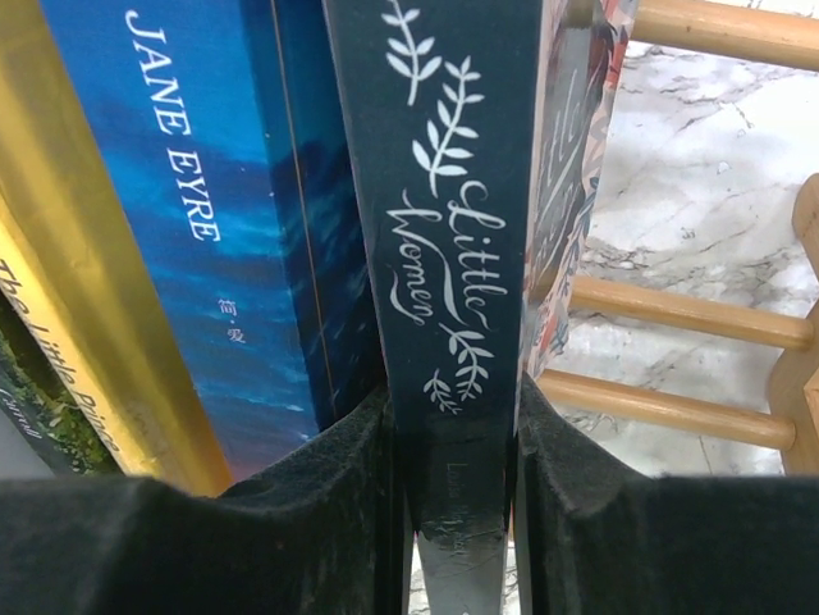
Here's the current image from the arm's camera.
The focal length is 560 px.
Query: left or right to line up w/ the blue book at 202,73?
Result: Left
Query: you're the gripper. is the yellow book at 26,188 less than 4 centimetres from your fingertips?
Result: No
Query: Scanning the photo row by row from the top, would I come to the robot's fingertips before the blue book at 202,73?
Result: No
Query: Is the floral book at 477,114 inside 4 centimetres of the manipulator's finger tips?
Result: No
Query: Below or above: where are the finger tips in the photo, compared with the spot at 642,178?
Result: Below
